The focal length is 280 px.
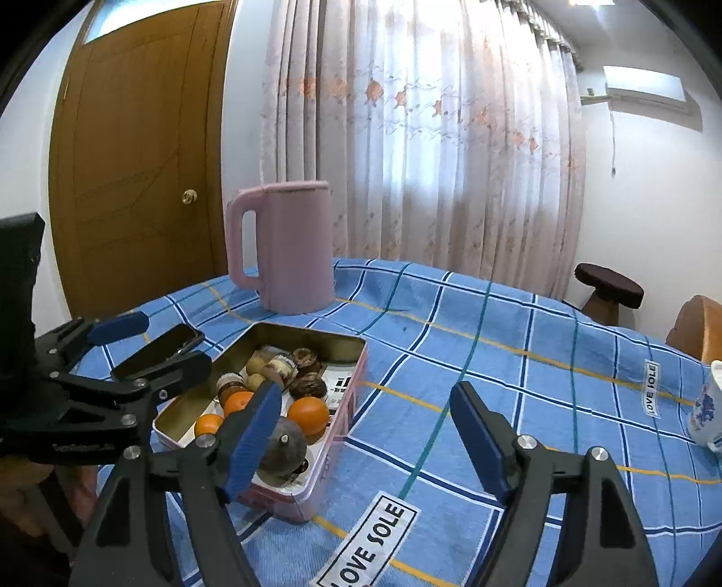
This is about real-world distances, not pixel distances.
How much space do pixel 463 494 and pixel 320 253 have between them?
0.385 meters

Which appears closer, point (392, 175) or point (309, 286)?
point (309, 286)

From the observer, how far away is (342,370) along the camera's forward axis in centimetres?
32.2

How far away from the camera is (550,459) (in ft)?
0.198

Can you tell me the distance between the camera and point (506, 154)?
122.5 cm

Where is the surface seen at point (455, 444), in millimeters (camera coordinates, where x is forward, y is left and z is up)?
(225, -84, -124)

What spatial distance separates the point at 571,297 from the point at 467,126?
5.823ft

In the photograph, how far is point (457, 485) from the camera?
0.608 ft

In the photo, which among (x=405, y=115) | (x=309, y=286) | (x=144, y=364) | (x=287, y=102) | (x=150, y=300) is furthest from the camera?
(x=405, y=115)

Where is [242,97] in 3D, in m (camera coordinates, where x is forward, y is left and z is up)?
(0.731, 0.455, 0.797)

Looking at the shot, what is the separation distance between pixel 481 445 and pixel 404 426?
0.181m

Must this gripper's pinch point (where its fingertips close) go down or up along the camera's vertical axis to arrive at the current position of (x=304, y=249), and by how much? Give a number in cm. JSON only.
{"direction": "up", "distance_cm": 13.3}

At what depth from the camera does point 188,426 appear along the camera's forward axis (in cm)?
21.9

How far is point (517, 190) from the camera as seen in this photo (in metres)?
1.377

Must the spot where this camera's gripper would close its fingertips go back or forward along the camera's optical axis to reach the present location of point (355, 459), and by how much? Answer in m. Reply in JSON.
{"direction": "forward", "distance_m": 0.085}

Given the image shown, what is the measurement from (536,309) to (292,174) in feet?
2.881

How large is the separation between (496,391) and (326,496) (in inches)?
8.54

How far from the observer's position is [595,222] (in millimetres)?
1653

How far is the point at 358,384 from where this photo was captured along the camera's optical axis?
0.266 m

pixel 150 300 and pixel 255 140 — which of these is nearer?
pixel 255 140

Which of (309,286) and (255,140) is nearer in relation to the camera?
(309,286)

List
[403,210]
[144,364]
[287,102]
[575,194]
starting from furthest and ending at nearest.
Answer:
[575,194] > [403,210] > [287,102] > [144,364]

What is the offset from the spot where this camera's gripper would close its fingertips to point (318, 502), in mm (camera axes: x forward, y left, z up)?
(38, 35, -104)

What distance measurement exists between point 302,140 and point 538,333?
93.7 cm

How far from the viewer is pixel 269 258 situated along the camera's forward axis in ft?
1.385

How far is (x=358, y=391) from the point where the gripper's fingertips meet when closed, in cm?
14.7

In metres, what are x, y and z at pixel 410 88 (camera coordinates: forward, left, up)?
(0.937, -0.210, 1.003)
